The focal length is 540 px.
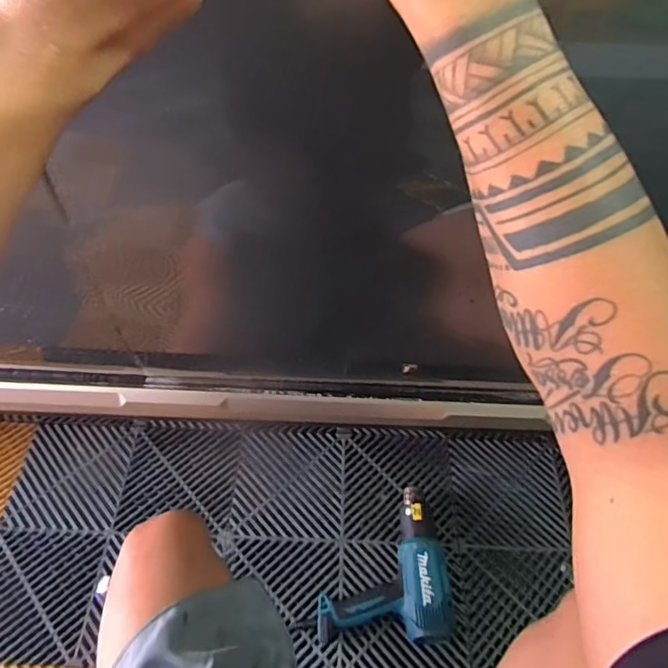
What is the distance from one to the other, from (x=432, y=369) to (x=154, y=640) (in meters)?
0.648

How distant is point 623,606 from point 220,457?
3.014 ft

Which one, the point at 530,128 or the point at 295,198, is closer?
the point at 530,128

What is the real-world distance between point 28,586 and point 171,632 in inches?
20.18

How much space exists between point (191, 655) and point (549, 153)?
555 mm

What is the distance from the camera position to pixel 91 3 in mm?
224

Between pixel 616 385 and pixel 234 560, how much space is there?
85.1 cm

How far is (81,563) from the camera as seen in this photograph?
930 mm

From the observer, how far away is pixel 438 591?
82.1 cm

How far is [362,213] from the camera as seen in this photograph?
100.4 centimetres

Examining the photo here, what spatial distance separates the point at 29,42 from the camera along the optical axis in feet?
0.736

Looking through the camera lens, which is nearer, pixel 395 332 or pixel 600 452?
pixel 600 452

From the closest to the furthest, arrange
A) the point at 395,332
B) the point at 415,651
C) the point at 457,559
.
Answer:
the point at 415,651
the point at 457,559
the point at 395,332

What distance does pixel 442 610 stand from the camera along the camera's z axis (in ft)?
2.650

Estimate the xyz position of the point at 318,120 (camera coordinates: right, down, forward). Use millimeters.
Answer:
(-27, -371, 931)

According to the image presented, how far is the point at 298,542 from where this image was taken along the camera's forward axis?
944 millimetres

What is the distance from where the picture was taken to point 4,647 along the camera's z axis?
0.851 metres

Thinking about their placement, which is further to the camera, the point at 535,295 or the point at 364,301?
the point at 364,301

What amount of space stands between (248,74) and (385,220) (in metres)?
0.342

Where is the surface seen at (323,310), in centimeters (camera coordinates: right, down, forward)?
(-2.2, -4.8, 107.8)

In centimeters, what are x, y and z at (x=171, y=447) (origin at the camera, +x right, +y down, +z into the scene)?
(-32.2, 22.4, 105.9)

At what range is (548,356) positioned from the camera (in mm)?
231

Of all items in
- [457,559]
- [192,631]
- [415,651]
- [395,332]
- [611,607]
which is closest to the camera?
[611,607]
